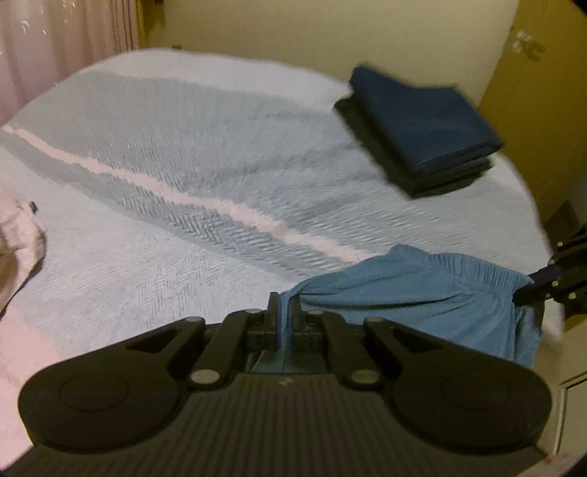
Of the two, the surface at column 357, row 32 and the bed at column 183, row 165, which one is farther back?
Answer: Between the surface at column 357, row 32 and the bed at column 183, row 165, the greater distance from the camera belongs to the surface at column 357, row 32.
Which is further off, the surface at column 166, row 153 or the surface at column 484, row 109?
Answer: Comparing the surface at column 166, row 153 with the surface at column 484, row 109, the object at greater depth is the surface at column 484, row 109.
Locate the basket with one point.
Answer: I don't see the basket anywhere in the frame.
